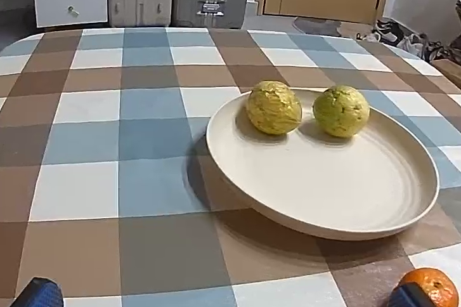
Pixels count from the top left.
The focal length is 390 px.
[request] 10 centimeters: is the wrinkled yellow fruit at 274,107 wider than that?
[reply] no
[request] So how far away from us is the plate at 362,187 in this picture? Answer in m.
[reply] around 0.313 meters
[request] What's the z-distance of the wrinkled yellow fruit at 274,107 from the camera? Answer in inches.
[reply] around 13.0 inches
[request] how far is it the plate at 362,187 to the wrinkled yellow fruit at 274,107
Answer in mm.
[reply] around 101 millimeters
